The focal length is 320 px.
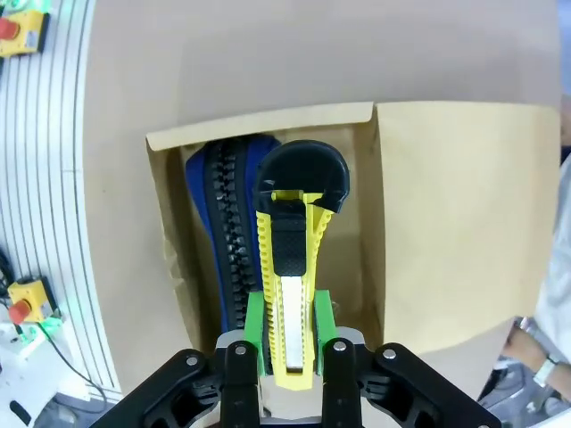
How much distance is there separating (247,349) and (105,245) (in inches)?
12.37

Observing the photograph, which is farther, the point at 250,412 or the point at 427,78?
the point at 427,78

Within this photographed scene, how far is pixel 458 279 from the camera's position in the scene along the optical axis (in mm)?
267

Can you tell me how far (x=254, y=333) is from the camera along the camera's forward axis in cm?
11.2

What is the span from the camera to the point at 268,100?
30.5 cm

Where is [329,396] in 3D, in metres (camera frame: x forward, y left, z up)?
(0.081, -0.012, -0.050)

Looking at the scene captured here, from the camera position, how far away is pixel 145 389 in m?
0.081

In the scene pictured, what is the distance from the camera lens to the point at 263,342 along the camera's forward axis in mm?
115

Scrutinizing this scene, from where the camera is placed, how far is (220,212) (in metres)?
0.232

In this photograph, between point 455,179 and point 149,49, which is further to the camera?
point 149,49

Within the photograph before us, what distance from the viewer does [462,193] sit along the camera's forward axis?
245 millimetres

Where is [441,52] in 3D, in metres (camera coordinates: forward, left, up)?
(0.291, -0.169, 0.183)

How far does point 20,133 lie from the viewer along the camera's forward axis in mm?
420

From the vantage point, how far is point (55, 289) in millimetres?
504

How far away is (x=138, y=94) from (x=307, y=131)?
0.182 metres

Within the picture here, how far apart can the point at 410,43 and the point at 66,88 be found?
502 millimetres

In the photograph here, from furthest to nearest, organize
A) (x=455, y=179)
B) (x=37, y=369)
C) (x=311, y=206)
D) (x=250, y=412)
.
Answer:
(x=37, y=369) → (x=455, y=179) → (x=311, y=206) → (x=250, y=412)

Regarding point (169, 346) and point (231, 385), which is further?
point (169, 346)

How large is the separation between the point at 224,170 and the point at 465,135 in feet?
0.643

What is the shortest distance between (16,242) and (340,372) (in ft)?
2.201

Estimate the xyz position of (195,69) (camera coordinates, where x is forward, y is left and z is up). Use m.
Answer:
(0.294, 0.091, 0.152)

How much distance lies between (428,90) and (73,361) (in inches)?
31.47

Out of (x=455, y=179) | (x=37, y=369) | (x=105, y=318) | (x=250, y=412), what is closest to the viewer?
(x=250, y=412)
